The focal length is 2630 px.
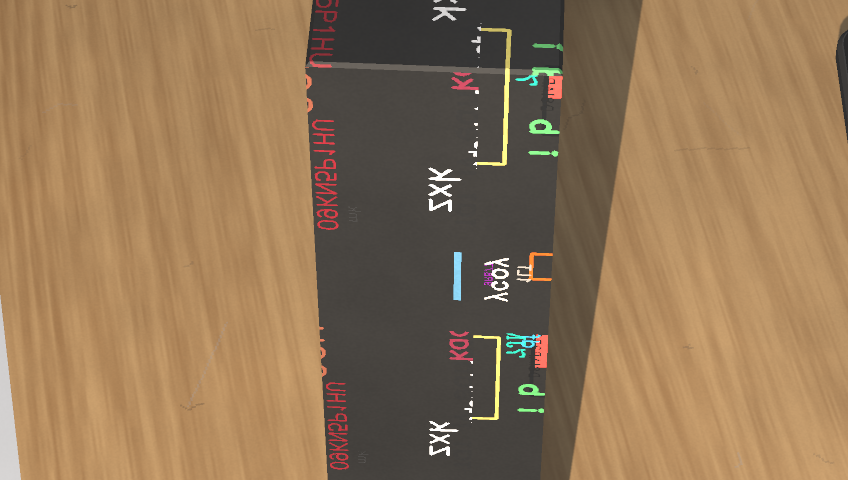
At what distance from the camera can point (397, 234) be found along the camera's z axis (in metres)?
0.561

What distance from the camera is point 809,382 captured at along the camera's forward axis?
0.831 m

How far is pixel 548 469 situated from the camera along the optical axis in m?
0.810

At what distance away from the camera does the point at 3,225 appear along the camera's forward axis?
87.4 cm

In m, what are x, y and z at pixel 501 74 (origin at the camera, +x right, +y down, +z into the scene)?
(0.015, -0.033, 0.521)

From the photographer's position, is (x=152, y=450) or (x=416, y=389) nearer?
(x=416, y=389)

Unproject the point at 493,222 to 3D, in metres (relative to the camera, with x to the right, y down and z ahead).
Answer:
(0.015, -0.004, 0.556)

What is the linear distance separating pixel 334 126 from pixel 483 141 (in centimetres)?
3.0

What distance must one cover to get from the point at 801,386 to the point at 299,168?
0.185 meters

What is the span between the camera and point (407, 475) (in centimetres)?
63.0

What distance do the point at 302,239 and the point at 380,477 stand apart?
0.247m

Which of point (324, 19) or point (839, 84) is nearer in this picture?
point (324, 19)

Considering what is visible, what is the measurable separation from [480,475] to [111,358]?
0.785ft

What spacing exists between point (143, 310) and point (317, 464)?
84mm

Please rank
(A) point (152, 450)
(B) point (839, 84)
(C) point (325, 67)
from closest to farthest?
(C) point (325, 67) → (A) point (152, 450) → (B) point (839, 84)

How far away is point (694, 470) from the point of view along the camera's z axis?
81.0 centimetres

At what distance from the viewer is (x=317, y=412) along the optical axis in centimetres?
82.4

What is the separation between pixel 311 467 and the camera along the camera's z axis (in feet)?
2.661

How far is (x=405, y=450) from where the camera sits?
0.622 metres

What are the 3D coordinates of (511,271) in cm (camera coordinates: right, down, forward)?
(1.9, 0.7, 56.8)

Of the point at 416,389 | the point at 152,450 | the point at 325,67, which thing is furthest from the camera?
the point at 152,450

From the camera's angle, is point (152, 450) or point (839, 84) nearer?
point (152, 450)

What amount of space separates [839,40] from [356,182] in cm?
40.6
